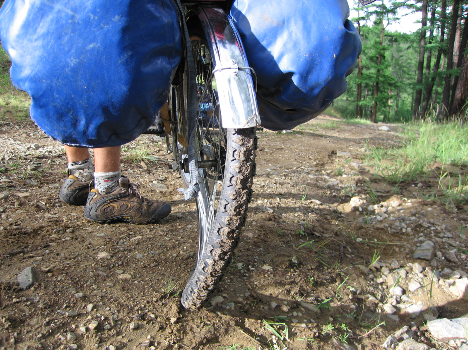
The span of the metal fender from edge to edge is 6.9 cm.
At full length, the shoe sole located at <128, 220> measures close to 26.8 cm.
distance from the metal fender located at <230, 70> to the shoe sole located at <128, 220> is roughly 70.4 cm
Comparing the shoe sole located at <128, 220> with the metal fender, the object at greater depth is the shoe sole.
